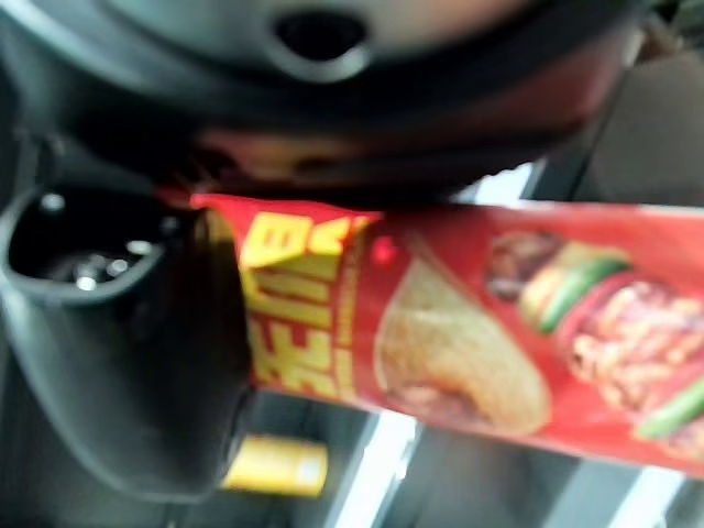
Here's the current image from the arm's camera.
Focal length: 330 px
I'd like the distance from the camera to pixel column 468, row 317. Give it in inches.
approximately 2.9 in
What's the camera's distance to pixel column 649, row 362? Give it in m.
approximately 0.063 m
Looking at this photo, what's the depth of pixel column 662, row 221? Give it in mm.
approximately 69 mm
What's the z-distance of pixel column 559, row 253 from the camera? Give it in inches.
approximately 2.8 in
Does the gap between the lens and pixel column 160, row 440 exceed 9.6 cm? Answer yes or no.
no
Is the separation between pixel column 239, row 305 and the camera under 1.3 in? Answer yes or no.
no
